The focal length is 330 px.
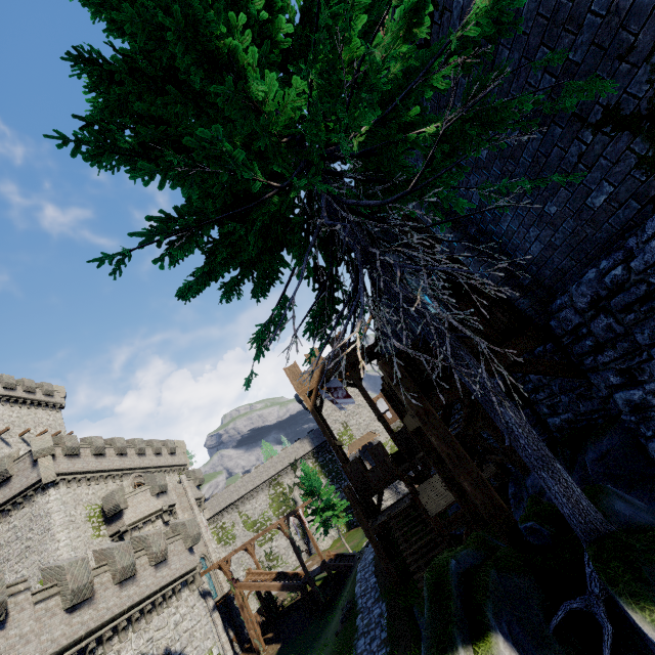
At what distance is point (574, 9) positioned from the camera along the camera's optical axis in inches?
135

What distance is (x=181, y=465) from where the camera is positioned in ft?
143

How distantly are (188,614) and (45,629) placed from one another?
33.6 feet

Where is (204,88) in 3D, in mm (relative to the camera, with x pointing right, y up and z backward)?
(-1428, 2768, -3793)

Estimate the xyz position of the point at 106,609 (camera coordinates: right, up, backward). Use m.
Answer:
(-11.19, -14.30, -16.61)

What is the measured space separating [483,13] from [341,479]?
60.0m

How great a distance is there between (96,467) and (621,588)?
128 ft

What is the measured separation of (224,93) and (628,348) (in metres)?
5.79

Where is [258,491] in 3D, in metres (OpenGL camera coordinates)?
(-11.98, -28.50, -56.81)

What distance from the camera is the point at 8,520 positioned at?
1023 inches

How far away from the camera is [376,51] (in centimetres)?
190

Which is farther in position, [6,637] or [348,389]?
[348,389]

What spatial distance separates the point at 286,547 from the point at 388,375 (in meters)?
59.0

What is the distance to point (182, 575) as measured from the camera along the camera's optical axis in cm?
2238

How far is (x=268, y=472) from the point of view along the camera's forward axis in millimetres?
57188

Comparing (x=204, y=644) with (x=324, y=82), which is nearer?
(x=324, y=82)

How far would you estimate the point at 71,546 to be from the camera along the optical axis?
25.1m

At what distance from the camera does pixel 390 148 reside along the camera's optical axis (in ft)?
12.5

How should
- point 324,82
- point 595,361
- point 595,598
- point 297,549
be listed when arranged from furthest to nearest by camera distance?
point 297,549
point 595,361
point 595,598
point 324,82

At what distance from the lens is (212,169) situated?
9.05ft

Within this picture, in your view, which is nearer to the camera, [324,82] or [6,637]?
[324,82]

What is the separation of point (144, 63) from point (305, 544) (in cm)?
6241

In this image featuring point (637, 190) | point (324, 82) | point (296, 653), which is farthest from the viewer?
point (296, 653)
